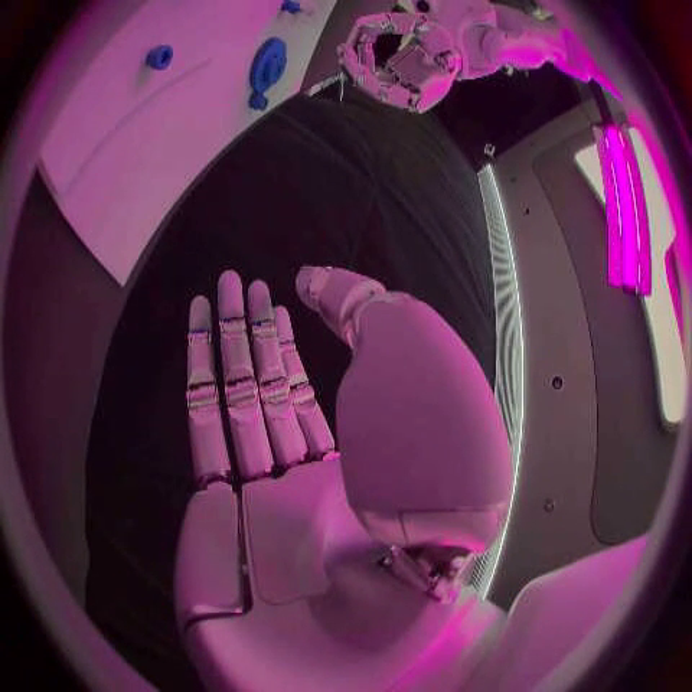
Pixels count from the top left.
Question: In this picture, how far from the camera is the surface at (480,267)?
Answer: 53.5 inches

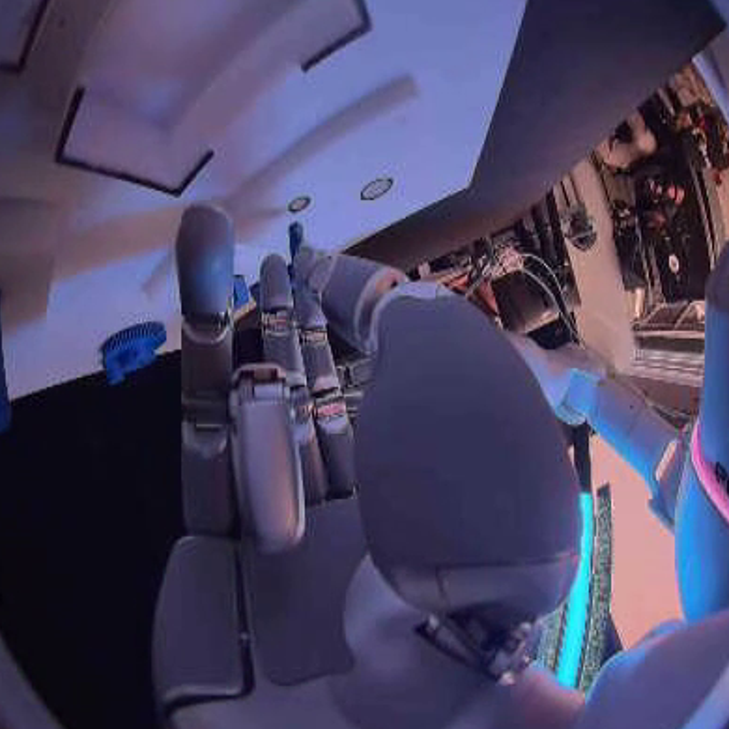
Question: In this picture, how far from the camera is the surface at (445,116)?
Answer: 4.1 inches

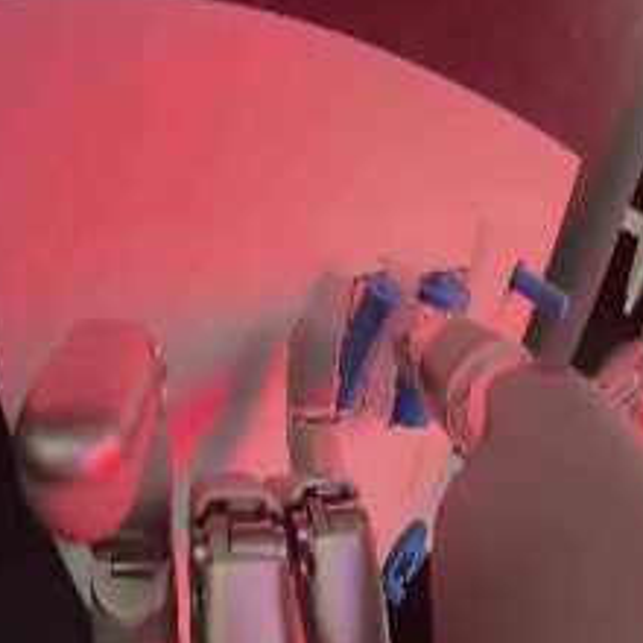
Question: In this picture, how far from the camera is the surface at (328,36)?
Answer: 4.6 inches

